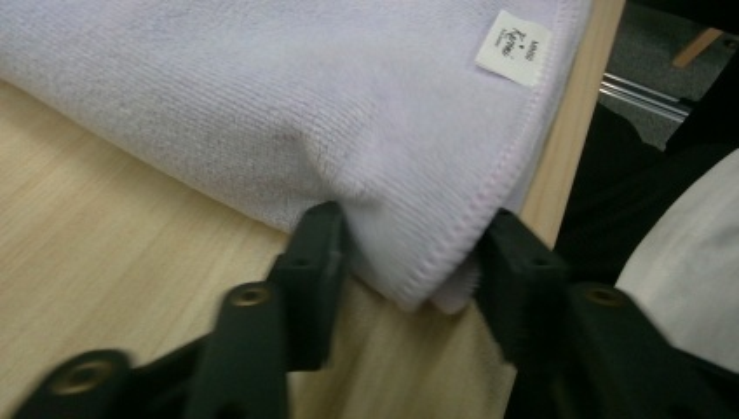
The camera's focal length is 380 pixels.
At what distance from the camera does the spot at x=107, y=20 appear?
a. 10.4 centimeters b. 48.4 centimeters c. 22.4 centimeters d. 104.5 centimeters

a. 10.4 centimeters

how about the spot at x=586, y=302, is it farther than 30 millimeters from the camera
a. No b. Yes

b. Yes

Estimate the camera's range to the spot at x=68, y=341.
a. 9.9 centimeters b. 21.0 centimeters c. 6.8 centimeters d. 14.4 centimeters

a. 9.9 centimeters

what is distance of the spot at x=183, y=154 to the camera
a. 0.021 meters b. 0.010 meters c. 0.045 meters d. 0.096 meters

d. 0.096 meters

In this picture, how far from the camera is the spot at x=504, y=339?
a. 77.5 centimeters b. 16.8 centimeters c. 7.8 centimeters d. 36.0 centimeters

c. 7.8 centimeters

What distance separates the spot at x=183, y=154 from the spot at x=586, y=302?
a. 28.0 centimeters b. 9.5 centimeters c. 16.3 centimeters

b. 9.5 centimeters

